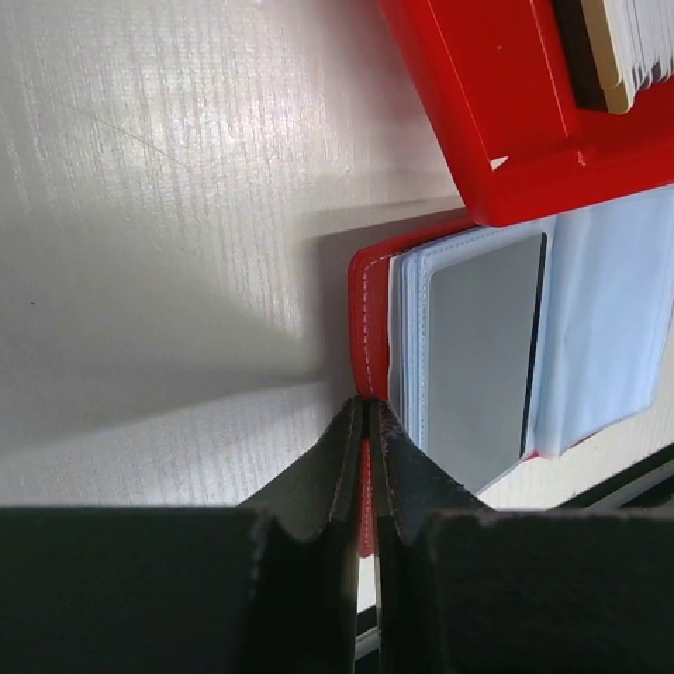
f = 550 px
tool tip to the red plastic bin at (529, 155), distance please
around 0.08 metres
